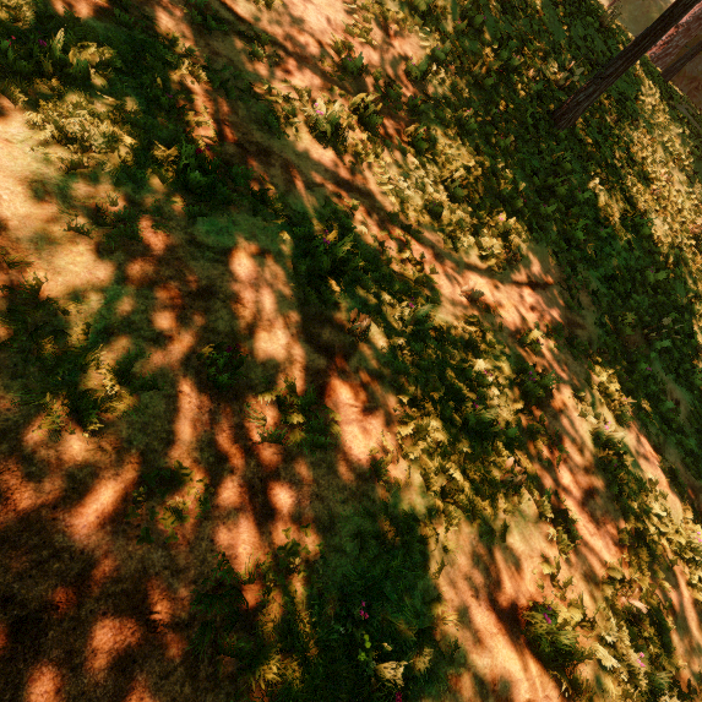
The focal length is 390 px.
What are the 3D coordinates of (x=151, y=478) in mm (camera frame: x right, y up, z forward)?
(-1765, -1129, 3353)

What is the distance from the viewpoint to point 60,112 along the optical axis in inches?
177

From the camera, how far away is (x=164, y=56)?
19.5 feet

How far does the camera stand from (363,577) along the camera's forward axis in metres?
3.89

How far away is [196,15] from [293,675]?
9101 millimetres

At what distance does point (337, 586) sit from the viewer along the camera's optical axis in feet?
12.3

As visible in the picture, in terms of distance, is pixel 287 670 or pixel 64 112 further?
pixel 64 112

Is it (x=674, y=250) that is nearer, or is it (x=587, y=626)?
(x=587, y=626)

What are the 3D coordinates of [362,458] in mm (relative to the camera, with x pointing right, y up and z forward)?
(120, -1269, 4544)

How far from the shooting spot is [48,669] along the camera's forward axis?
8.28ft

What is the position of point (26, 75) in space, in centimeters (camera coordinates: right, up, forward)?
(-376, 318, 451)

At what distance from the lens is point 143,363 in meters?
3.77

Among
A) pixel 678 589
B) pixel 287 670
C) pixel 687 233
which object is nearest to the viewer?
pixel 287 670

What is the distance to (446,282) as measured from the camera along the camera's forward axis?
23.7 ft

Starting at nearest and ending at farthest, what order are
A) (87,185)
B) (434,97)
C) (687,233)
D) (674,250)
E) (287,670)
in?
(287,670)
(87,185)
(434,97)
(674,250)
(687,233)

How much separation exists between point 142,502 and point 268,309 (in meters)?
2.54

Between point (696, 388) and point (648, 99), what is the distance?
466 inches

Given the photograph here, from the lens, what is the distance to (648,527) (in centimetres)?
657

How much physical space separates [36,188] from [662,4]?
150ft

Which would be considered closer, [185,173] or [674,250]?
[185,173]

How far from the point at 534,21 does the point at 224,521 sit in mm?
17158

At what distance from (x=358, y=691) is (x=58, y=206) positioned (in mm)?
5570

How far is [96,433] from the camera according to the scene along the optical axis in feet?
10.8
